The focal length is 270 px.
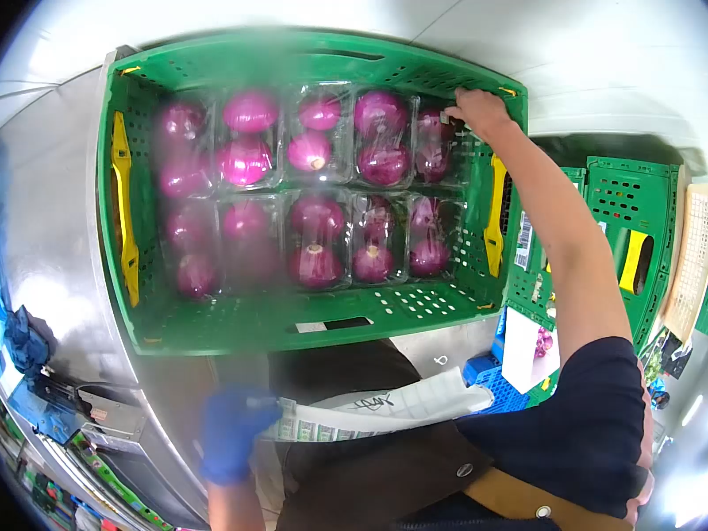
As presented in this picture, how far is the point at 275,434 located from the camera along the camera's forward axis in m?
0.235

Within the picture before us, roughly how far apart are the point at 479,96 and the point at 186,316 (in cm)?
59.5

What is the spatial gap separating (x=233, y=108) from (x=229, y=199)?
0.150 metres

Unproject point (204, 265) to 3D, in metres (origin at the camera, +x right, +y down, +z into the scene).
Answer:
(-0.257, 0.002, 0.418)

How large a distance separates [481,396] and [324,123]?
17.65 inches

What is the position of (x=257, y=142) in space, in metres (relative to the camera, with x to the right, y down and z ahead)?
(-0.150, -0.185, 0.366)

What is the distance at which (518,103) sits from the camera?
31.3 cm

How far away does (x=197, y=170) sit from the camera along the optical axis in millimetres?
358

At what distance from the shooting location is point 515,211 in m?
0.379

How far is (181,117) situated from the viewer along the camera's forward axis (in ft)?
1.018

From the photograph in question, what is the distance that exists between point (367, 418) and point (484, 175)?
1.434 feet

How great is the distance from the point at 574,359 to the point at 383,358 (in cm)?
40.9

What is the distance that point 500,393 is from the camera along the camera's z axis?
1.602 meters

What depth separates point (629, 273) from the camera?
32.6cm

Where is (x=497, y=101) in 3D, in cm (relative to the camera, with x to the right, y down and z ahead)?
(22.2, -26.0, 33.0)

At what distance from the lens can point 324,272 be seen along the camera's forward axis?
47.1 cm

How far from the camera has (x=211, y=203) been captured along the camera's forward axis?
39.2cm

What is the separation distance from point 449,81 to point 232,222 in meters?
0.439
